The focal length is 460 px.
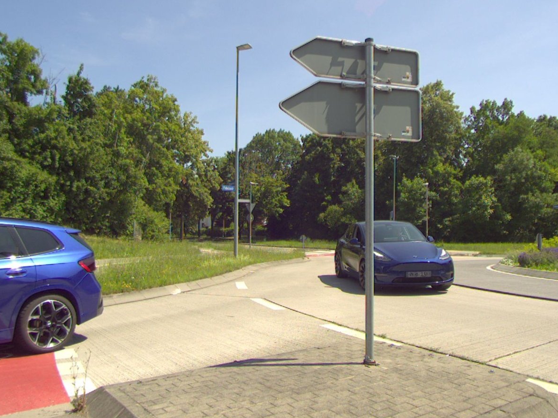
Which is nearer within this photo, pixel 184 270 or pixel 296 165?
pixel 184 270

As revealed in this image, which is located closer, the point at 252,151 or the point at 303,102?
the point at 303,102

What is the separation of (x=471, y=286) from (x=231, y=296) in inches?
216

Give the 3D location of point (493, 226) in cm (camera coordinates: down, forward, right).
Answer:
(177, 4928, 2173)

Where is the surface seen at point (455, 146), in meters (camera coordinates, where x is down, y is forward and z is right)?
(-7.16, 57.68, 21.06)

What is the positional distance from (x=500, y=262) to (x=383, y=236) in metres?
5.47

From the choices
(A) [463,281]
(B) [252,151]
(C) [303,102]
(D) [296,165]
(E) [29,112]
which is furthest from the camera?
(D) [296,165]

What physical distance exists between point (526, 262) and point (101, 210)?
2089 centimetres

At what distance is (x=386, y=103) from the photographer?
4669 millimetres

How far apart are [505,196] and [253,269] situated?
42315 mm

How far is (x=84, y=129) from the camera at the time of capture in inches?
979

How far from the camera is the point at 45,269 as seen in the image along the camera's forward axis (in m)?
5.40

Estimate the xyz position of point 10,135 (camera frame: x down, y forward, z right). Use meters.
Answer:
(-3.56, 22.35, -13.47)

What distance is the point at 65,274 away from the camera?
557 cm

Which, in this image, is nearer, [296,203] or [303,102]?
[303,102]

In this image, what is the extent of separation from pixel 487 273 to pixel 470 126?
156 feet

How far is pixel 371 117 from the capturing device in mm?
4558

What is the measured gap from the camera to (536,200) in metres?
49.9

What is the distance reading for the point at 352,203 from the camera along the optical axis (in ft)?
185

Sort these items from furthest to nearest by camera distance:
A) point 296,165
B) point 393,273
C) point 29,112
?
1. point 296,165
2. point 29,112
3. point 393,273

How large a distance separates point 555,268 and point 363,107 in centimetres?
1079

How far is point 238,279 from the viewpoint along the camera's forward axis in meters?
12.6

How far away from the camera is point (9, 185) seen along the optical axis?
65.4 feet
